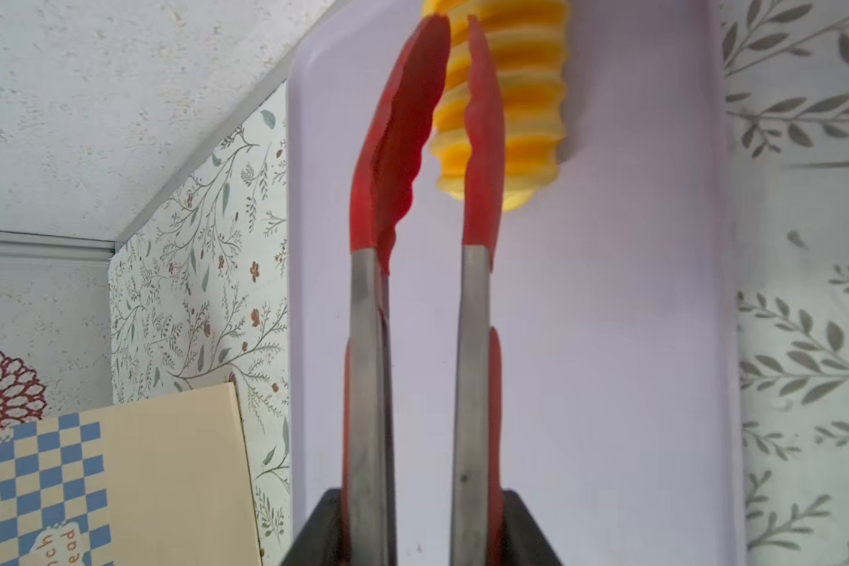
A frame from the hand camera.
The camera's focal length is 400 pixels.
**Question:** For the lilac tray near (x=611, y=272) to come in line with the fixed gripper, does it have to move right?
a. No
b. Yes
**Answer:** a

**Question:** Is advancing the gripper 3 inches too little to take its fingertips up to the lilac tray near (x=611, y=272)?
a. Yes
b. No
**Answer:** a

